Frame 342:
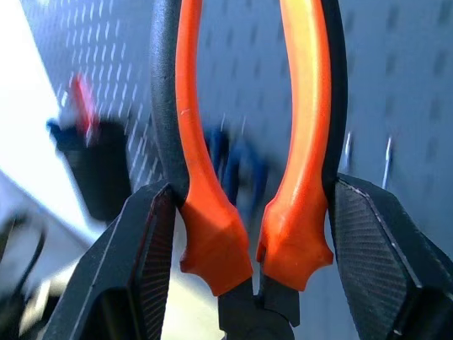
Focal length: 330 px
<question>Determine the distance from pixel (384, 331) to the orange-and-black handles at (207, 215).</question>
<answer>around 4.8 cm</answer>
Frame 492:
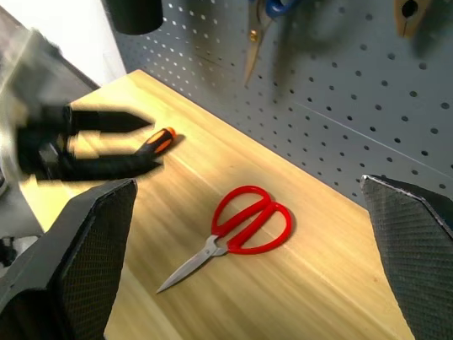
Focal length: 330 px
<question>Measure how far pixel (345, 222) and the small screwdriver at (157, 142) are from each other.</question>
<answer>around 28.5 cm</answer>
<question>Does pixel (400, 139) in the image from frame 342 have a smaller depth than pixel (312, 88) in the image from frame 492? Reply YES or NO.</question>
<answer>YES</answer>
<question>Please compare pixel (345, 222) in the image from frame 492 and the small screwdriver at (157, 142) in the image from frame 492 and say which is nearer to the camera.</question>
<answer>pixel (345, 222) in the image from frame 492</answer>
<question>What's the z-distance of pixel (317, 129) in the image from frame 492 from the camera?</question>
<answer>around 40.0 cm</answer>
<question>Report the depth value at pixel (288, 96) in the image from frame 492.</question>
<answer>around 40.1 cm</answer>
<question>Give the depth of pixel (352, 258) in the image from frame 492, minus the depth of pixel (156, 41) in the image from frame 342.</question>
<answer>26.8 cm</answer>
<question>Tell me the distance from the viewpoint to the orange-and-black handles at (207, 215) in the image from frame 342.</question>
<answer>around 9.0 cm</answer>
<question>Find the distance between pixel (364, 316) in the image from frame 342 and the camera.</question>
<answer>around 7.7 cm</answer>
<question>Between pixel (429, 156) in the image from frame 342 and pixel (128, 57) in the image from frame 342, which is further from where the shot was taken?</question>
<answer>pixel (128, 57) in the image from frame 342</answer>
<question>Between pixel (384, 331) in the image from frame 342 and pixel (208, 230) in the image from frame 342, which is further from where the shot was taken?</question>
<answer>pixel (208, 230) in the image from frame 342</answer>
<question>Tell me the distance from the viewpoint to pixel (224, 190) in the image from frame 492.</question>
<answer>around 44.5 cm</answer>
